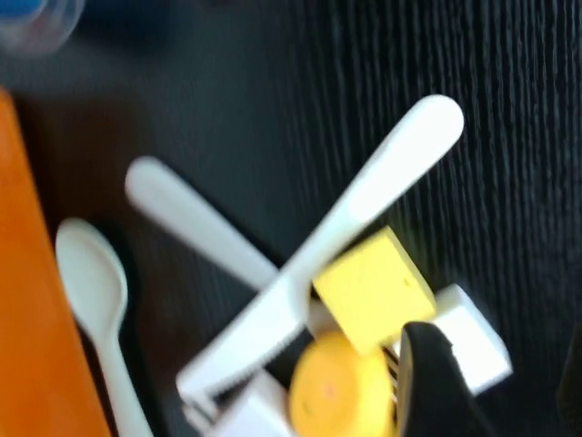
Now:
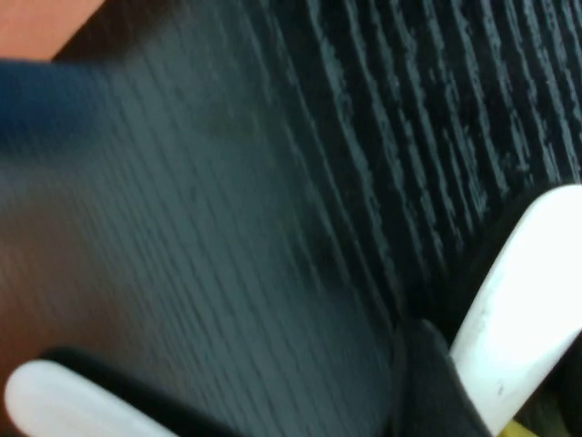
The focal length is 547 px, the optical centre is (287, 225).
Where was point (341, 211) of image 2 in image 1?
[327, 106]
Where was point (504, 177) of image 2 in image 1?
[408, 101]
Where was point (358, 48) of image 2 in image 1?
[349, 24]
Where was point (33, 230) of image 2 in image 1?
[163, 92]
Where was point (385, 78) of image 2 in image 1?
[360, 41]
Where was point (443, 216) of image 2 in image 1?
[376, 116]
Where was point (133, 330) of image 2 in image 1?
[206, 156]
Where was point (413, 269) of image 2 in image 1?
[357, 142]
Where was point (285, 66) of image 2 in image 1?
[312, 27]
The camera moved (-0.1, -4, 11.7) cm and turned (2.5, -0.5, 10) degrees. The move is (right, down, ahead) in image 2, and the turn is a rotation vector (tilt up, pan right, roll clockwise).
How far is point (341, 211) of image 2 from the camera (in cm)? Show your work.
Match in image 1: (327, 106)
Lens distortion: small
Corrected for the turn = (327, 106) rotated by (-2.5, 0.5, -10) degrees = (312, 125)
Disparity in y = 125 - 211 = -86 px
Pixels from centre = 125 - 225 = -100 px
Depth = (focal length × move down - pixels from centre × move ahead) / disparity = (547 × (-4) - (-100) × 11.7) / (-86) = (-2188 - (-1170)) / (-86) = -1018 / (-86) = 11.8 cm
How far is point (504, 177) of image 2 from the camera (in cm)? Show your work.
Match in image 1: (408, 101)
Lens distortion: small
Corrected for the turn = (408, 101) rotated by (-2.5, 0.5, -10) degrees = (391, 106)
Disparity in x = 391 - 504 = -113 px
Pixels from centre = 391 - 287 = 104 px
Depth = (focal length × move right - pixels from centre × move ahead) / disparity = (547 × (-0.1) - 104 × 11.7) / (-113) = (-54.7 - 1216.8) / (-113) = -1271.5 / (-113) = 11.3 cm
